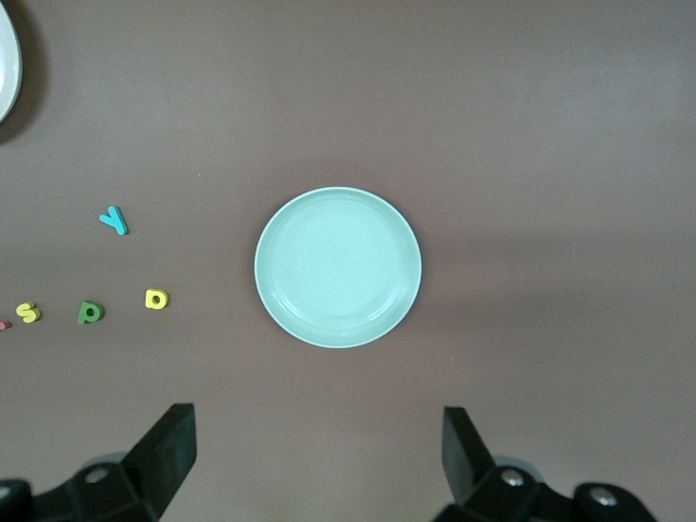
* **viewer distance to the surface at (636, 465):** 603 millimeters
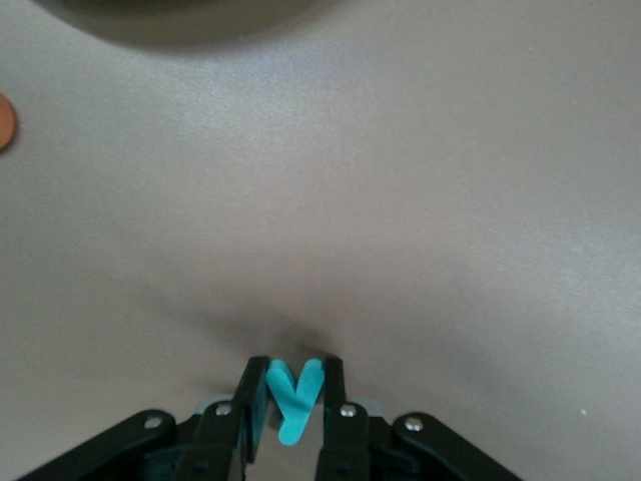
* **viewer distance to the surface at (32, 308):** 158 millimeters
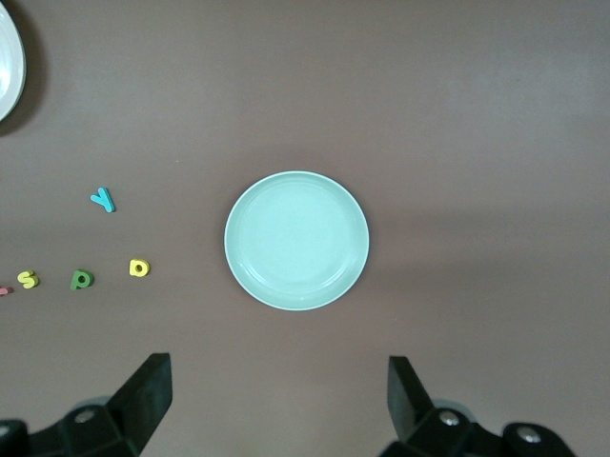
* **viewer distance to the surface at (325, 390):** 588 millimeters
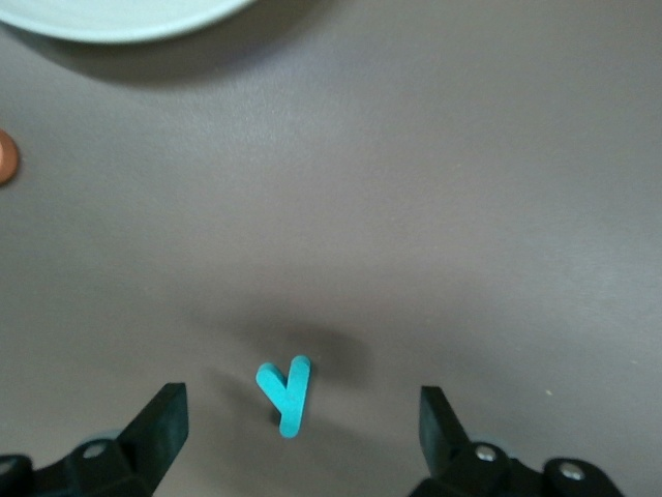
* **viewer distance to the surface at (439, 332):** 178 millimeters
